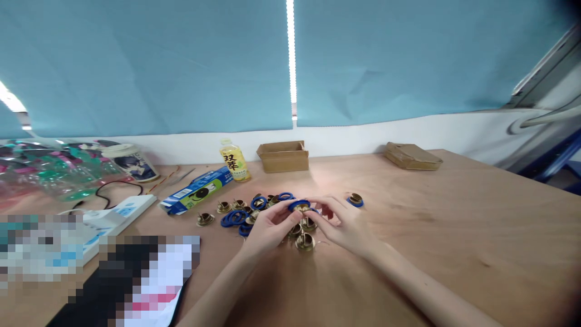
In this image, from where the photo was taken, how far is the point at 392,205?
37.6 cm

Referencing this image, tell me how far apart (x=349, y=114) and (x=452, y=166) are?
48.3cm

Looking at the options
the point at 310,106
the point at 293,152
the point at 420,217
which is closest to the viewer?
the point at 420,217

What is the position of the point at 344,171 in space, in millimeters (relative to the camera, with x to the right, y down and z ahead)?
(182, 48, 541)

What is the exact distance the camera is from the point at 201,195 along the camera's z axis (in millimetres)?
438

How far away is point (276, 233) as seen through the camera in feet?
0.716

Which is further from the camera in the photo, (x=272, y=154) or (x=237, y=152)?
(x=272, y=154)

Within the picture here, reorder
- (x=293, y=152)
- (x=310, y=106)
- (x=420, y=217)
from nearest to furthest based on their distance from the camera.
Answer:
(x=420, y=217), (x=293, y=152), (x=310, y=106)

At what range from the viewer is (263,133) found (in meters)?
0.617

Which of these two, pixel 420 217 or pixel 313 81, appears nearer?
pixel 420 217

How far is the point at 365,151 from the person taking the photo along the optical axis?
26.13 inches

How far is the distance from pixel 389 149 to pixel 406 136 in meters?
0.142

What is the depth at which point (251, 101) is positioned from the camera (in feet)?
1.658

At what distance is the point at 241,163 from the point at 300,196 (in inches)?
9.49

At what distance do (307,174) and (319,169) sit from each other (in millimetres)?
54

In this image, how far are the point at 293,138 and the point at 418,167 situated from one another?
49.2cm

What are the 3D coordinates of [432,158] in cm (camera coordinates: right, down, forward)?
(47.6, -1.3, 49.6)

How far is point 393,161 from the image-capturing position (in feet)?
1.917

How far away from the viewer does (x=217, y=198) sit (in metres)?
0.452

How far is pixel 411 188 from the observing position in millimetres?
437

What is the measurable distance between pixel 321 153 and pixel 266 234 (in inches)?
19.88

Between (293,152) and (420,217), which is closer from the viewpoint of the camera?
(420,217)

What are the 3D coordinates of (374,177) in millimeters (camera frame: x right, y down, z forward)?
(272, 72, 498)
